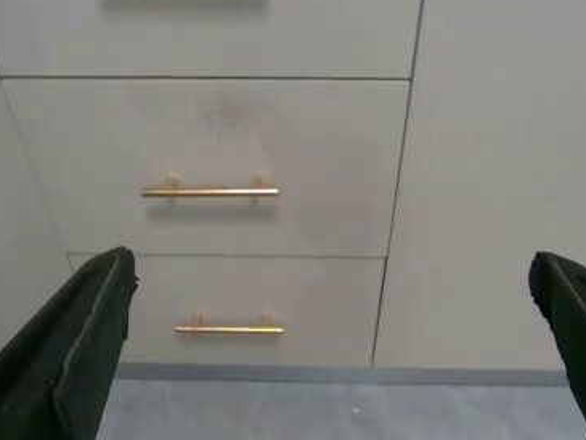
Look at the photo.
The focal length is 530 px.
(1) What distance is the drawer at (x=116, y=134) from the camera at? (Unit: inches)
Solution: Estimated at 21.9 inches.
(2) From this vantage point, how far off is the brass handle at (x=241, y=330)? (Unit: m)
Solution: It's about 0.765 metres away.
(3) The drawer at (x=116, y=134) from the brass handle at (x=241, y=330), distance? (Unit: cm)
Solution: About 32.9 centimetres, straight-line.
